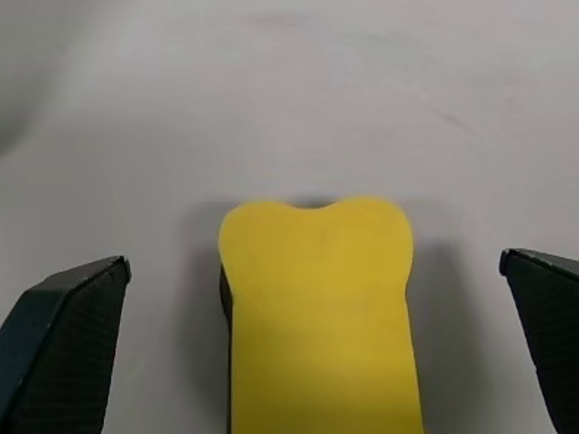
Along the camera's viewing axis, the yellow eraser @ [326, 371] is 105 millimetres out.
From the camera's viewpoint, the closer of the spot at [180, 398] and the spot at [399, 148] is the spot at [180, 398].
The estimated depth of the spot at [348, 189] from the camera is 134 millimetres.
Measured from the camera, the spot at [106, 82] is 136 millimetres away.
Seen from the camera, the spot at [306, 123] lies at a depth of 139 millimetres.
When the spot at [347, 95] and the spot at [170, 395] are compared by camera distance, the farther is the spot at [347, 95].
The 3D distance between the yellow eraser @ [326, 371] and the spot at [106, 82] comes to 84 millimetres.
